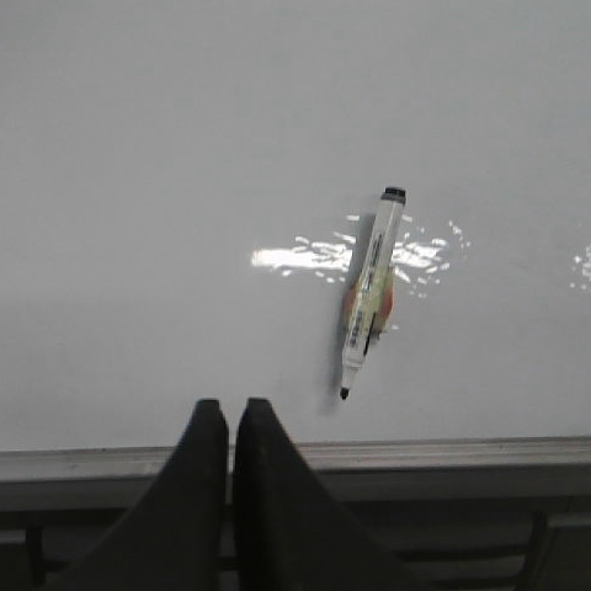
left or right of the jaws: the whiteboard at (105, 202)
left
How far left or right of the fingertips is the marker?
right 3.5 inches
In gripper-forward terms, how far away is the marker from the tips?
9.7 inches
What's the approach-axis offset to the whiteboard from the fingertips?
11.4 inches
